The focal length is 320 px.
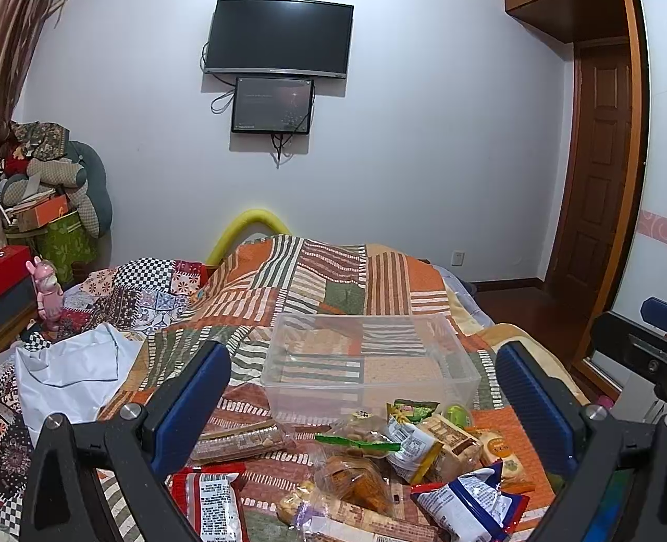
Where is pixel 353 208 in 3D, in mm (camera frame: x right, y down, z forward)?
(110, -350, 1764)

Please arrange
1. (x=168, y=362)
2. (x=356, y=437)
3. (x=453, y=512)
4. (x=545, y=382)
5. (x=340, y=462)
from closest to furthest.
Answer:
1. (x=545, y=382)
2. (x=453, y=512)
3. (x=340, y=462)
4. (x=356, y=437)
5. (x=168, y=362)

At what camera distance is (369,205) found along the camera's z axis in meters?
1.777

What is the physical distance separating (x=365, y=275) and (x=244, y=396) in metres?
0.556

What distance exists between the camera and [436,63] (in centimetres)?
150.9

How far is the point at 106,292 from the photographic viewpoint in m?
0.933

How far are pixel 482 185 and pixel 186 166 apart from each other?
178.1 cm

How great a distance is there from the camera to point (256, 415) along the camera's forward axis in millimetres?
378

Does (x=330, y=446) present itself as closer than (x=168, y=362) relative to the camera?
Yes

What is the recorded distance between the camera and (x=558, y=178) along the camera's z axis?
1.931 m

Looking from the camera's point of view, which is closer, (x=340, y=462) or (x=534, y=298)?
(x=340, y=462)

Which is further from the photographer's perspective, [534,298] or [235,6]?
[534,298]

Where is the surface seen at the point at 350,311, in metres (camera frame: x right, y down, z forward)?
(0.041, 0.100, 0.779)

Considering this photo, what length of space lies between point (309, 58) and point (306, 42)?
0.088 m

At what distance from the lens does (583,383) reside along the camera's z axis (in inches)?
44.10

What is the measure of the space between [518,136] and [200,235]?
2099 millimetres

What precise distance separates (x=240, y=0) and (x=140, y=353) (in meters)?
1.638

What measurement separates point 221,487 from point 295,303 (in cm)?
50.0

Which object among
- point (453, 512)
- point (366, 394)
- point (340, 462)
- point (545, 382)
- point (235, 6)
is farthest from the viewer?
point (235, 6)

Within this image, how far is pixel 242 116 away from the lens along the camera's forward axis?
4.571ft

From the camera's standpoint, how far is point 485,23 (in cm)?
142.8

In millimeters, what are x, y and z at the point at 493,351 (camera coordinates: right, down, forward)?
(263, 139, 477)

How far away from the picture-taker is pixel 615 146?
1.357 metres
